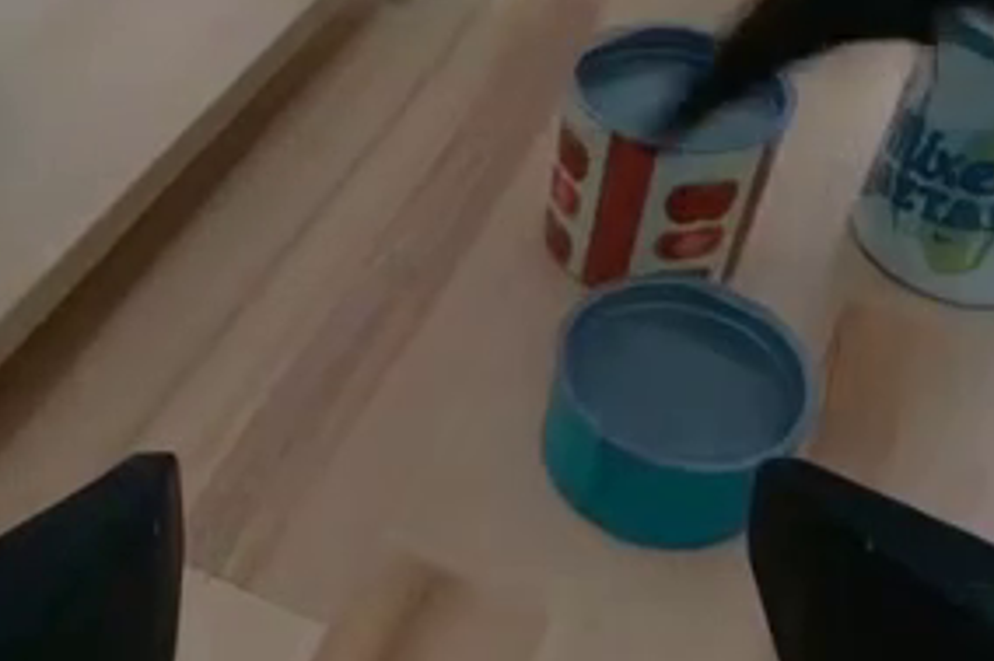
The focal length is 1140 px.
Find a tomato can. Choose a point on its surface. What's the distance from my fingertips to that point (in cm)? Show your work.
Where the fingertips would meet: pixel (490, 524), depth ≈ 11.0 cm
Tomato can: pixel (652, 194), depth ≈ 31.6 cm
Forward = object depth - fingertip depth = 31.6 - 11.0 = 20.6 cm
Right of the fingertips ≈ 6.5 cm
Down from the fingertips ≈ -5.6 cm
Straight-line distance = √(forward² + right² + down²) = √(20.6² + 6.5² + (-5.6)²) = 22.3 cm
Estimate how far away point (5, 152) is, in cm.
32.3
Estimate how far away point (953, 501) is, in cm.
30.1
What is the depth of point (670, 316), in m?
0.31
